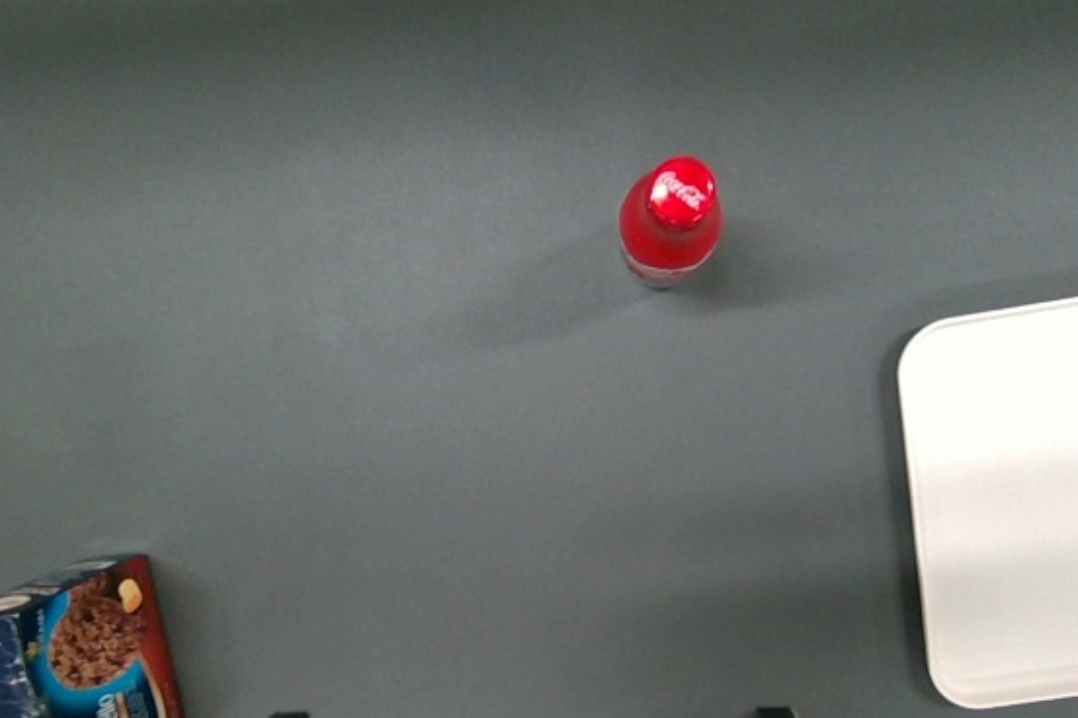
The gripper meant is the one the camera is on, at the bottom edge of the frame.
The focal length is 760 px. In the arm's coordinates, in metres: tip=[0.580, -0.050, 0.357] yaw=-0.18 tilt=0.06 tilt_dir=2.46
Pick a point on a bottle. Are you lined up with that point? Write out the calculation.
Bottle: at (672, 221)
Spot straight below the gripper: (590, 473)
Offset right in the image ≈ 0.043 m
Offset up in the image ≈ 0.136 m
Image right, in the arm's axes = (cos(yaw), sin(yaw)) = (cos(-0.18), sin(-0.18)) = (0.984, -0.179)
Image up, in the arm's axes = (-sin(yaw), cos(yaw)) = (0.179, 0.984)
Move = offset right × image right + offset up × image up = 0.043 × (0.984, -0.179) + 0.136 × (0.179, 0.984) = (0.067, 0.126) m
New position = tip + move = (0.580, -0.050) + (0.067, 0.126) = (0.647, 0.076) m
Length of the move = √(0.067² + 0.126²) = 0.143 m
Lined up (within 0.02 m)? 0.143 ≥ 0.02, so no
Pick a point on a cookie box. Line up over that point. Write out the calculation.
Cookie box: at (65, 703)
Spot straight below the gripper: (590, 473)
Offset right in the image ≈ -0.315 m
Offset up in the image ≈ -0.128 m
Image right, in the arm's axes = (cos(yaw), sin(yaw)) = (cos(-0.18), sin(-0.18)) = (0.984, -0.179)
Image up, in the arm's axes = (-sin(yaw), cos(yaw)) = (0.179, 0.984)
Move = offset right × image right + offset up × image up = -0.315 × (0.984, -0.179) + (-0.128) × (0.179, 0.984) = (-0.333, -0.070) m
New position = tip + move = (0.580, -0.050) + (-0.333, -0.070) = (0.247, -0.120) m
Length of the move = √((-0.333)² + (-0.070)²) = 0.340 m
Already lined up (within 0.02 m)? 0.340 ≥ 0.02, so no
